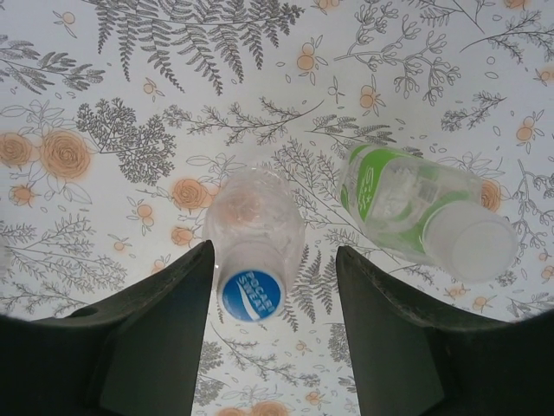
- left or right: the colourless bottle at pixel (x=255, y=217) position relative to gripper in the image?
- Left
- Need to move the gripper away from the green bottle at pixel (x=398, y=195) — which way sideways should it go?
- Left
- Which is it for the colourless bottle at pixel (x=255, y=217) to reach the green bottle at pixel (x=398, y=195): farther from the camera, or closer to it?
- Closer
